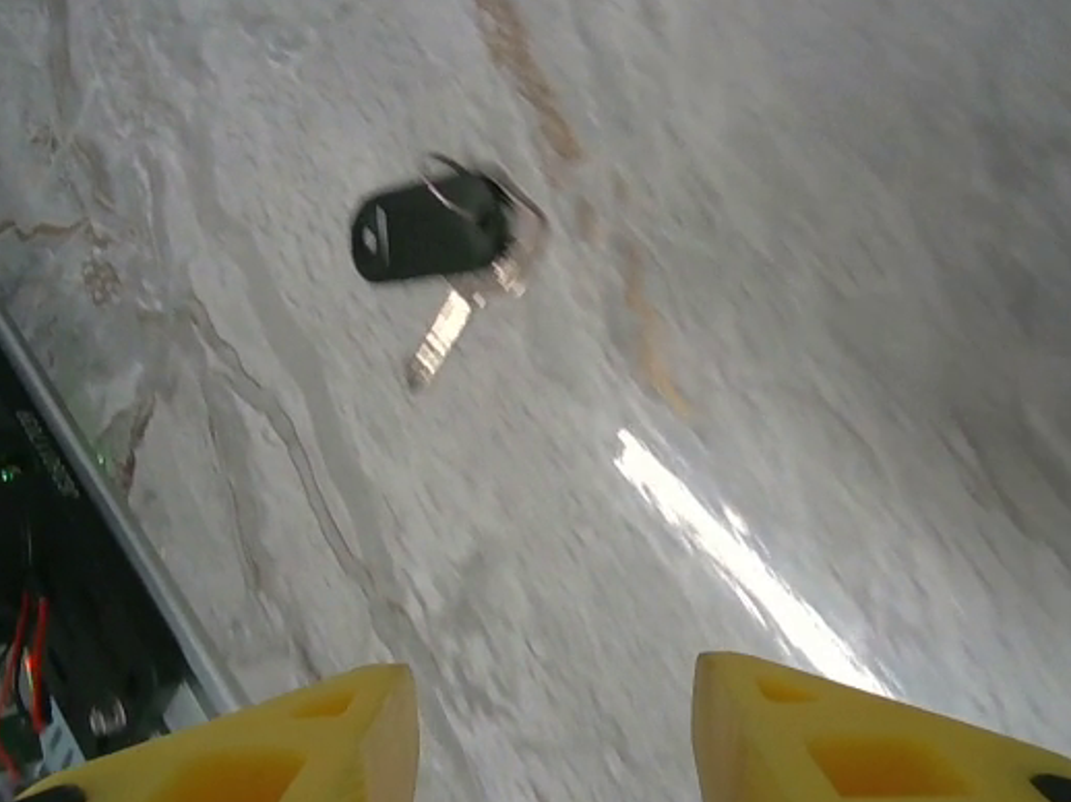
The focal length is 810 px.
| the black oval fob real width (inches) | 0.8 |
